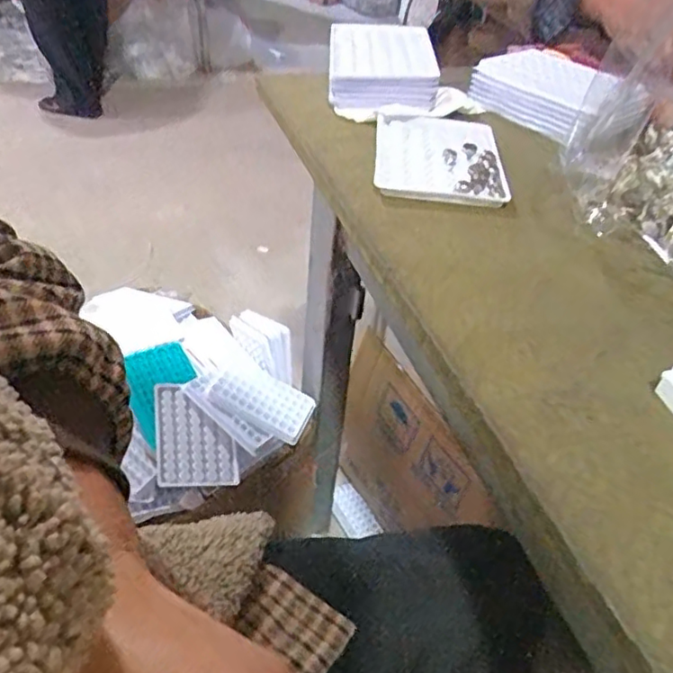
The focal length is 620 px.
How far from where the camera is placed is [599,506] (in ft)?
0.84

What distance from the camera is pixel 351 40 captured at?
1.923 ft

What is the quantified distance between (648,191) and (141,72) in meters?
2.50

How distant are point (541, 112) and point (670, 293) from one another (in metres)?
0.23

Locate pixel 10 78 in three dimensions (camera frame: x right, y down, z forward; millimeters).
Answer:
(-1218, -963, 2317)

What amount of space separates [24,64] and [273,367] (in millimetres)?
2138

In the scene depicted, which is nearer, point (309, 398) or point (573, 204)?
point (573, 204)

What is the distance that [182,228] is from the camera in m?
1.99

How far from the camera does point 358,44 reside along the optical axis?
1.908ft

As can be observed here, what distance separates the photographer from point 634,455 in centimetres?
27.6

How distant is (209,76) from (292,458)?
2.15 meters

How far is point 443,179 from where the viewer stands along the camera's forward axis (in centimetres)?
44.8

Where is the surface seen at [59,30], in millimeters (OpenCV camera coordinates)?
(-1064, -1179, 2386)

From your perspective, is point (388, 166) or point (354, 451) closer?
point (388, 166)

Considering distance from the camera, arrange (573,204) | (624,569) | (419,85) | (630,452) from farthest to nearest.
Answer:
(419,85) → (573,204) → (630,452) → (624,569)

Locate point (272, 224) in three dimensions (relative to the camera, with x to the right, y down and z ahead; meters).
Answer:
(-0.196, -0.342, 1.892)

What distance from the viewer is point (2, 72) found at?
2313 mm

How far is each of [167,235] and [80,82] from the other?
0.87 m

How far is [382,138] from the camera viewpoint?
1.609 feet

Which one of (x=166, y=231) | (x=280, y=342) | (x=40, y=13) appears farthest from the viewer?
(x=40, y=13)

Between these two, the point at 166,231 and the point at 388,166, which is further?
the point at 166,231

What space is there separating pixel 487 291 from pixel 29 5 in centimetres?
261.5

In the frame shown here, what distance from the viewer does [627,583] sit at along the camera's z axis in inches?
9.04
